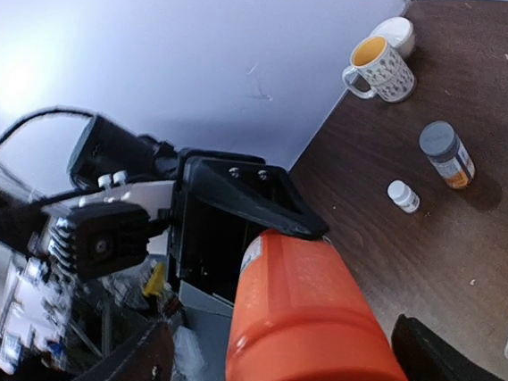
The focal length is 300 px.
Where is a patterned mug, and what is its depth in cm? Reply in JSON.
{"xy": [380, 63], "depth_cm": 50.8}
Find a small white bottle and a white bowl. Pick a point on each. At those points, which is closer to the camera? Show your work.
Small white bottle: pixel (403, 194), depth ≈ 42.5 cm
White bowl: pixel (394, 31), depth ≈ 59.2 cm
Compare the depths: 42.5 < 59.2
Closer to the camera: small white bottle
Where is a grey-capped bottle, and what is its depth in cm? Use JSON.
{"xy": [447, 153], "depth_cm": 34.6}
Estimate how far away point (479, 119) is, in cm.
42.0
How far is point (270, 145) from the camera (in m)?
0.78
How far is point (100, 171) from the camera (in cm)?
21.0
